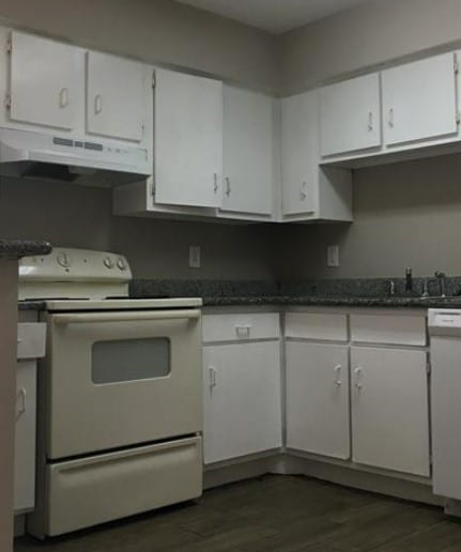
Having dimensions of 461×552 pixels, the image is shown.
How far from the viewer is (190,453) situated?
3.00 meters

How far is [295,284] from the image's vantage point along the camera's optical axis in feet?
14.1

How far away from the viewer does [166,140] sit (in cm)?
350

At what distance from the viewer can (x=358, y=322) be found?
3.18 meters

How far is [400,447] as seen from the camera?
300 centimetres

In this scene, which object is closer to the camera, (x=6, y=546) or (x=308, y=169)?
(x=6, y=546)

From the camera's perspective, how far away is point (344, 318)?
3.24 metres

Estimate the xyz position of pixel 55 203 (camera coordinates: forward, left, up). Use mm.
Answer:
(3425, 848, 349)

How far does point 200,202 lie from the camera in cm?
361

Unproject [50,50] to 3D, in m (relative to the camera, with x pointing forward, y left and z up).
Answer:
(3.11, 0.79, 0.99)

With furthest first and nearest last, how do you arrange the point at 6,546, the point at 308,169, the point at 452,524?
1. the point at 308,169
2. the point at 452,524
3. the point at 6,546

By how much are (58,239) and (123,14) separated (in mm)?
1126

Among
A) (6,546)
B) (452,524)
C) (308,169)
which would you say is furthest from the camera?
(308,169)

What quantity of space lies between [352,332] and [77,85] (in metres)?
1.68

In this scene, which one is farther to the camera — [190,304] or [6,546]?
[190,304]

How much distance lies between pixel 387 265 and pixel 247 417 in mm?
1148

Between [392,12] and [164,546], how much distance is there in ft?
8.80

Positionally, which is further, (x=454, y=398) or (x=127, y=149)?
(x=127, y=149)

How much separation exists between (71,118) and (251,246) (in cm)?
149

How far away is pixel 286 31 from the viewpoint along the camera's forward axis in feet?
13.1

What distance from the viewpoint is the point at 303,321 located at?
11.3ft

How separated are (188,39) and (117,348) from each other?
1.74 metres

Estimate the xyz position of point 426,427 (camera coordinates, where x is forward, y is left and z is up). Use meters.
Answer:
(2.91, -0.82, -0.63)
